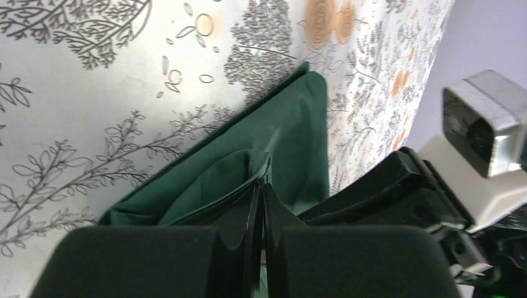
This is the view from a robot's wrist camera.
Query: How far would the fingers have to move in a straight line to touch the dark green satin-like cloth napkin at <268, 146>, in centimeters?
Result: 3 centimetres
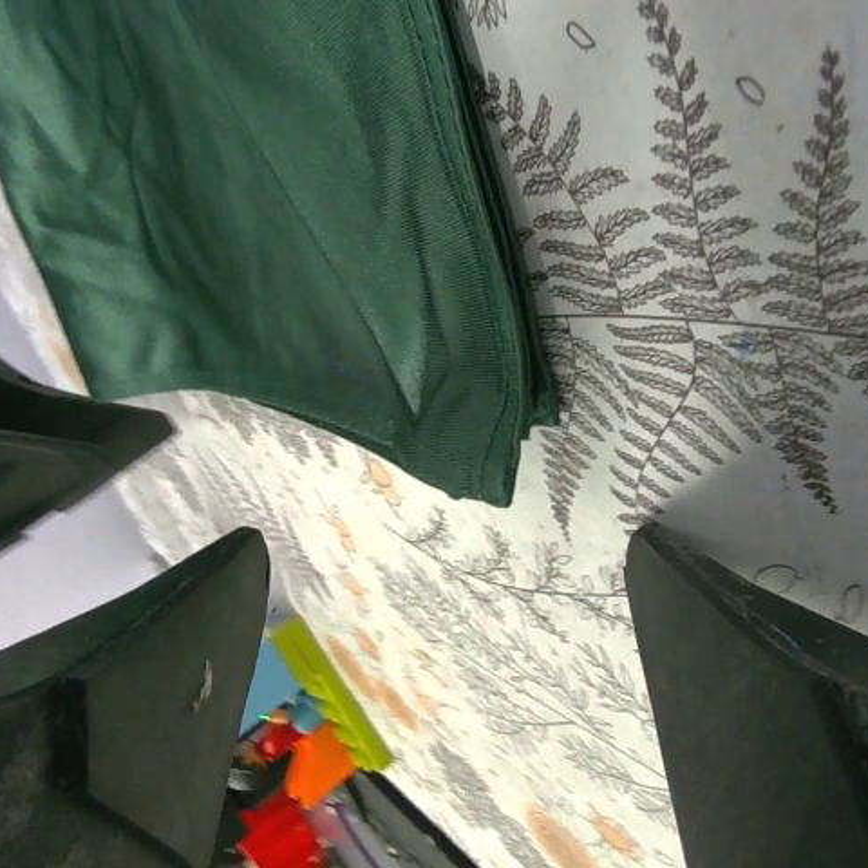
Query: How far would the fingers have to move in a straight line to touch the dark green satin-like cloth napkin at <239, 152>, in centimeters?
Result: 10 centimetres
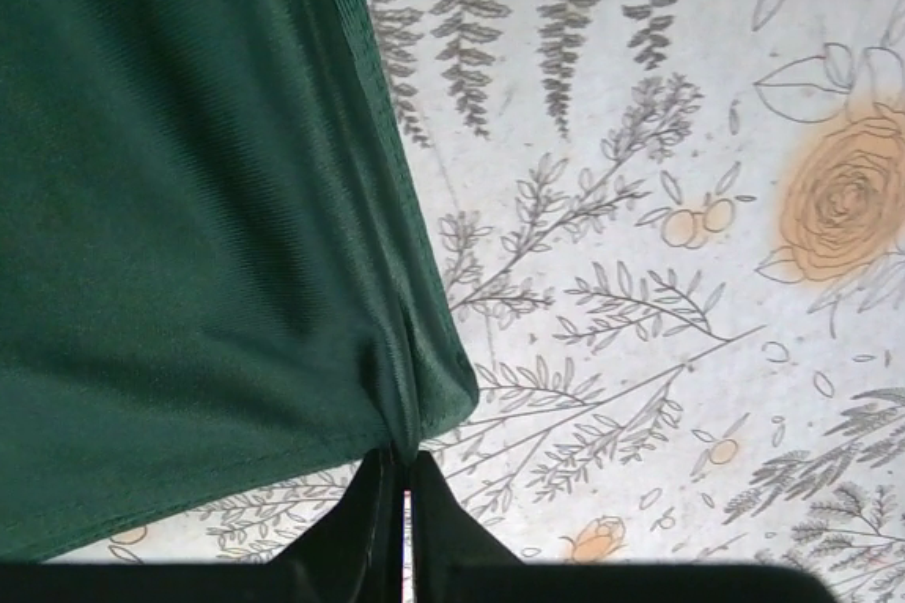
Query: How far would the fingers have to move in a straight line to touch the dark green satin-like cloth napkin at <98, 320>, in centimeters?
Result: 7 centimetres
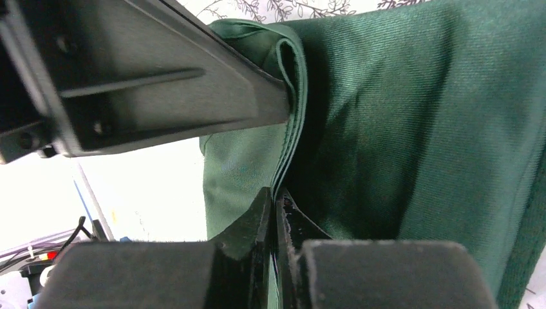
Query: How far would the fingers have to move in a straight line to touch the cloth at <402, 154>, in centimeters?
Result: 7 centimetres
